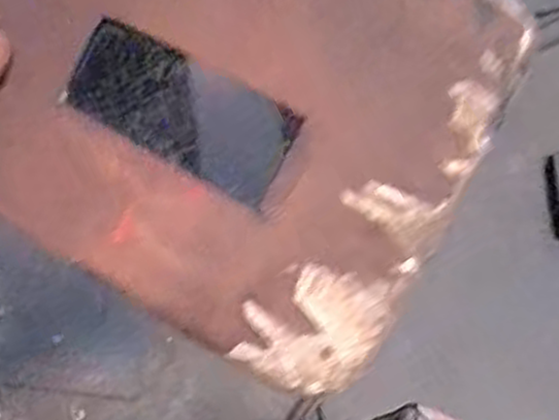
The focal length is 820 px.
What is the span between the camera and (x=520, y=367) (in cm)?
142.4

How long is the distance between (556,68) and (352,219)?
4.338ft

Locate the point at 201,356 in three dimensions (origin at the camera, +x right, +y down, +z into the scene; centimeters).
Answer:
(-13.2, 24.6, 138.4)

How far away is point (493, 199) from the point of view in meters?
1.44

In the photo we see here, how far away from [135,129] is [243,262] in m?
0.07

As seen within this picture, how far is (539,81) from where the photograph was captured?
149.0 cm

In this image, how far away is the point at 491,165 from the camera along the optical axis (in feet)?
4.74

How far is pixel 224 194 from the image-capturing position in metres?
0.31

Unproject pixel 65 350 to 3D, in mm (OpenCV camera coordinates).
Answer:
(-365, 240, 1375)

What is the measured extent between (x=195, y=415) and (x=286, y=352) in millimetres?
1105

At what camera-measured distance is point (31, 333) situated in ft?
4.51

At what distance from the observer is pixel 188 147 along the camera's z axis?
311 mm

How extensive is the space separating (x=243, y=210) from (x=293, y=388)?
0.220ft

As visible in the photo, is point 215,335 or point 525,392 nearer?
point 215,335

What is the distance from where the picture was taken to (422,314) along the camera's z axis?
1.43 m

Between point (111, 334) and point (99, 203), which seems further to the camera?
point (111, 334)

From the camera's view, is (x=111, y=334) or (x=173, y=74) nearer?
(x=173, y=74)

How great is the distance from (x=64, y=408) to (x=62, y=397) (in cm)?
1.8

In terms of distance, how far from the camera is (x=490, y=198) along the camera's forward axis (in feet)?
4.74

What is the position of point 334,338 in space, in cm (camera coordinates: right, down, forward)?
(1.9, 4.5, 29.6)
